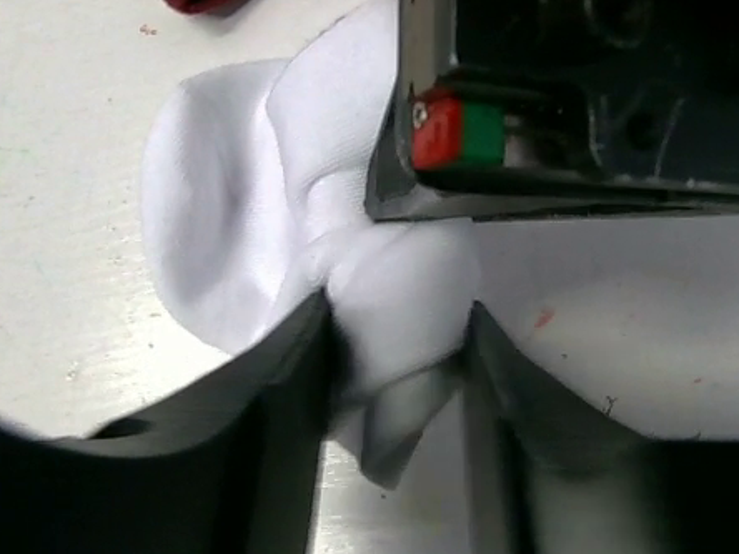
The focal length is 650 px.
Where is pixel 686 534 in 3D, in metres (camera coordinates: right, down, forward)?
(0.015, 0.012, 0.031)

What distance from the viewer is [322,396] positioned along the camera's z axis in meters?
0.13

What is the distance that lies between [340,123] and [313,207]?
0.77 inches

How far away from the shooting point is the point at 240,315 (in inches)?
6.72

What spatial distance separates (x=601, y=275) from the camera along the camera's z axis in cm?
16.3

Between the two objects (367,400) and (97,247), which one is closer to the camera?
(367,400)

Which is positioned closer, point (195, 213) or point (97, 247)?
point (195, 213)

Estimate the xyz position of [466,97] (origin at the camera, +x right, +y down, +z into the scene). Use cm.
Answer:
(0.8, -1.5, 5.3)

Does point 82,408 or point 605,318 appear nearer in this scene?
point 605,318

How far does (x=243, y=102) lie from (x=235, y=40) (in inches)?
1.54

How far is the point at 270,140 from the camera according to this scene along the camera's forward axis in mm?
174

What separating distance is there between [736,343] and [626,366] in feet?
0.09

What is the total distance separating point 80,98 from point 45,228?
4.2cm

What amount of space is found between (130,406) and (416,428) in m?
0.09

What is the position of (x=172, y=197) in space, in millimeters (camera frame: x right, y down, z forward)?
(-49, -20, 167)

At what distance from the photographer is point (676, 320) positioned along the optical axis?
0.515 ft

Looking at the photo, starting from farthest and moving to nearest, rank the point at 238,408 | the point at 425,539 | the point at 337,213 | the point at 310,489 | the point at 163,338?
the point at 163,338 > the point at 425,539 > the point at 337,213 > the point at 310,489 > the point at 238,408

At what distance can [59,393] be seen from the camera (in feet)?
0.64

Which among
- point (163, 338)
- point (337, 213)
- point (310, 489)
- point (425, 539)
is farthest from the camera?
point (163, 338)

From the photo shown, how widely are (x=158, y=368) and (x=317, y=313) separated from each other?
76mm

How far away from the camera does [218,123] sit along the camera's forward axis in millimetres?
169

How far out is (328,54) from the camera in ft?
0.48

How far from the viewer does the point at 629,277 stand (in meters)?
0.16
